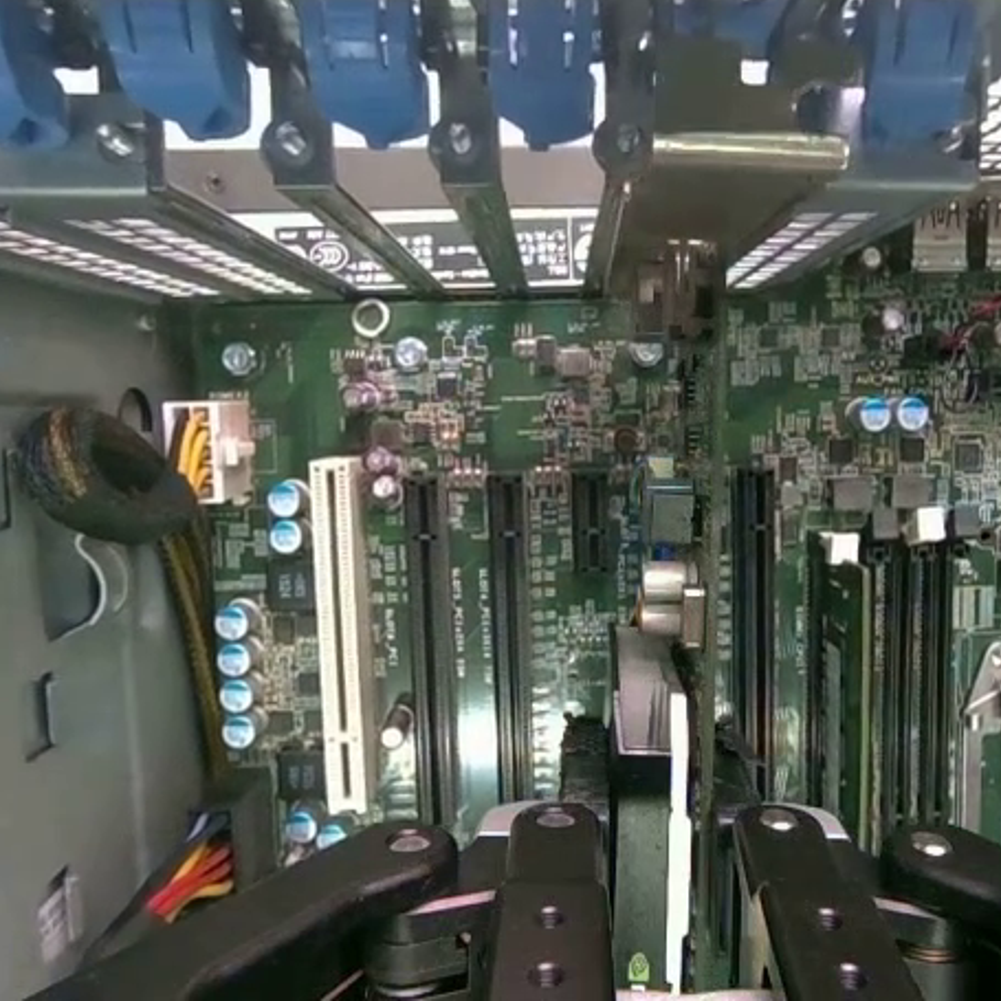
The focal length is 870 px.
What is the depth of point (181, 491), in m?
0.173
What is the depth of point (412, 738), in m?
0.219
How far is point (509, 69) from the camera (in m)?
0.093
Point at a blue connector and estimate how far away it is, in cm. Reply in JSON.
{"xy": [174, 45], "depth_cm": 8.9}
